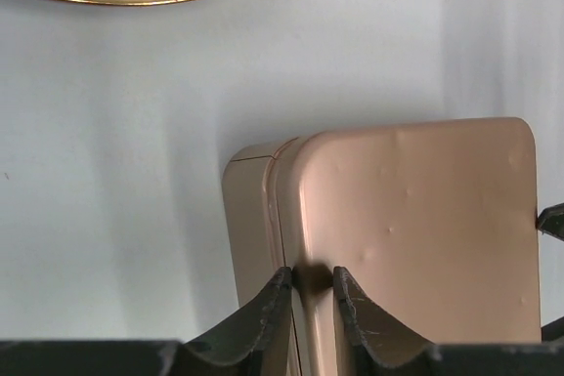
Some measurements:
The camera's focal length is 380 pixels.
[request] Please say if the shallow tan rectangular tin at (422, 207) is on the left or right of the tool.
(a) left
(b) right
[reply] b
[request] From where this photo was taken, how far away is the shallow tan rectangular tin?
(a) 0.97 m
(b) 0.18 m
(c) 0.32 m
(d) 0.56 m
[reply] b
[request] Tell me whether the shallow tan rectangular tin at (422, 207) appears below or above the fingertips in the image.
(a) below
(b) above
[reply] b
